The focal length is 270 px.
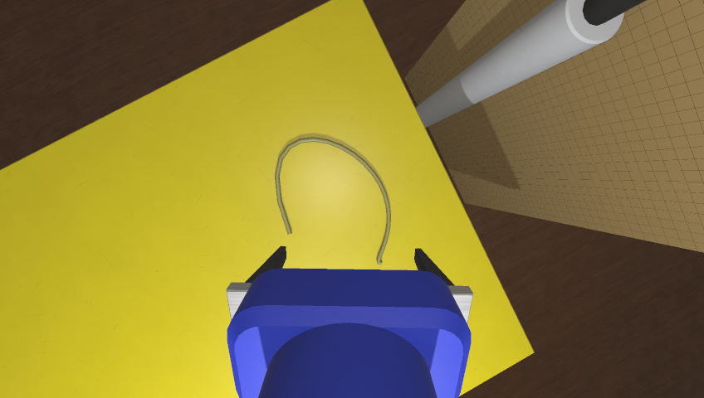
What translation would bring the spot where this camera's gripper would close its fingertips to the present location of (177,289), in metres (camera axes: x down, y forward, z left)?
(0.095, 0.219, 0.244)

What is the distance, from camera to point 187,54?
3.694ft

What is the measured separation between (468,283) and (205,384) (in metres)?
0.418

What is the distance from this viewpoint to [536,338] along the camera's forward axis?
1382mm

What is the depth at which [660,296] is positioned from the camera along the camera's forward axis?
1.424m

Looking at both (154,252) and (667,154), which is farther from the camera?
(667,154)

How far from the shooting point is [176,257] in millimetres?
380

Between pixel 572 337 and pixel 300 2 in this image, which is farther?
pixel 572 337

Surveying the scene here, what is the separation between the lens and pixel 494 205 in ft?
3.424

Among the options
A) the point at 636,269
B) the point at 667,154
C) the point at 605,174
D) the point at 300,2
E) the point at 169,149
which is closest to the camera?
the point at 169,149

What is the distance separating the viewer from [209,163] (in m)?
0.373

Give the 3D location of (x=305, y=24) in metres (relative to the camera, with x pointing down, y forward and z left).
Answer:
(-0.235, 0.369, 0.062)

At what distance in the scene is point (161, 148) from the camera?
36.6 centimetres

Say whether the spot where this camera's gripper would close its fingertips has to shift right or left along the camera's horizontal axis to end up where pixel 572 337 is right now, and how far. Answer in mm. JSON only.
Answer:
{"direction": "right", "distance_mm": 1125}

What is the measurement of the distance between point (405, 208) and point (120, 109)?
0.404 metres

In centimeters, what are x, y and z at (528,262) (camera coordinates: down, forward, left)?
(31.0, 134.2, -86.2)

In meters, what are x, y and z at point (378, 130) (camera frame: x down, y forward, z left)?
(-0.097, 0.389, -0.038)

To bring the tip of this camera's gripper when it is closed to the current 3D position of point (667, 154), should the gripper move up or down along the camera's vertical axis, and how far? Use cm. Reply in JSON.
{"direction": "up", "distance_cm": 10.5}

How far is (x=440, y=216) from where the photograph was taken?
40.9 centimetres

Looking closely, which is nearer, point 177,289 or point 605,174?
point 177,289

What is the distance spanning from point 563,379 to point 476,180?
1.220 m

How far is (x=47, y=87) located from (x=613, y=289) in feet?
8.914

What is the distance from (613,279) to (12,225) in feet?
6.825

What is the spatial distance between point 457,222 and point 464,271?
0.254 feet

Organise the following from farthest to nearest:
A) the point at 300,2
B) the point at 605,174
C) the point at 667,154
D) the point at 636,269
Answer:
the point at 636,269
the point at 300,2
the point at 605,174
the point at 667,154

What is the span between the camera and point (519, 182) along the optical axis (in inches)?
32.94

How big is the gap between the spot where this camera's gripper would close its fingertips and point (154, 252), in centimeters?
34.6
